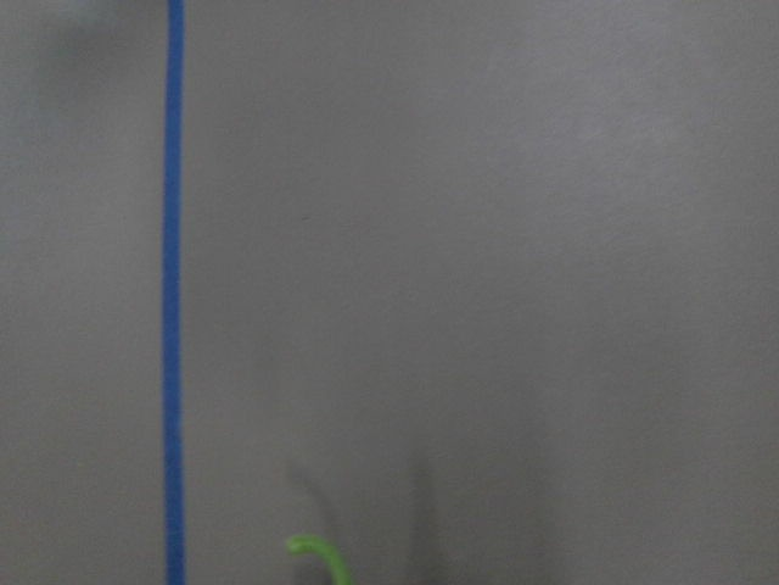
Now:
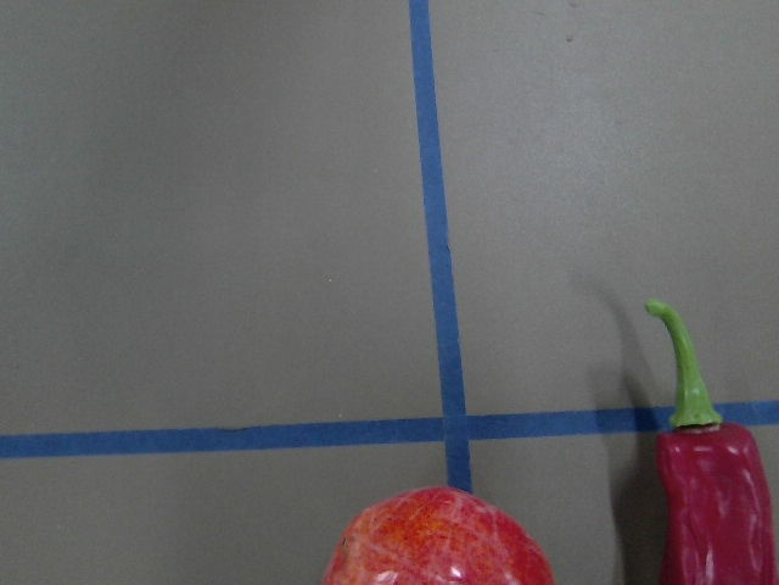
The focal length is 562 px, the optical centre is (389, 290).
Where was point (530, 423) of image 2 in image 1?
out of view
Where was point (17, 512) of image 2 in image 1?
out of view
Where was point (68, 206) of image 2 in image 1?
out of view
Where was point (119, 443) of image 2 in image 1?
out of view
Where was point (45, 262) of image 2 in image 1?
out of view
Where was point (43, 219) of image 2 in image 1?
out of view
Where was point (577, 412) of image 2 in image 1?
out of view
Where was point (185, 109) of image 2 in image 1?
out of view
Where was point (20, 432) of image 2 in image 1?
out of view
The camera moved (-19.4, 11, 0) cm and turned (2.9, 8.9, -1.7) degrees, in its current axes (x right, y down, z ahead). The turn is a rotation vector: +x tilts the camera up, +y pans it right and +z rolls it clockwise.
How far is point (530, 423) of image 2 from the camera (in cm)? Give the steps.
Same point in image 1: out of view, so can't triangulate
Depth ≈ 23.0 cm
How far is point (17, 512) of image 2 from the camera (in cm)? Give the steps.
Same point in image 1: out of view, so can't triangulate
Depth ≈ 22.8 cm
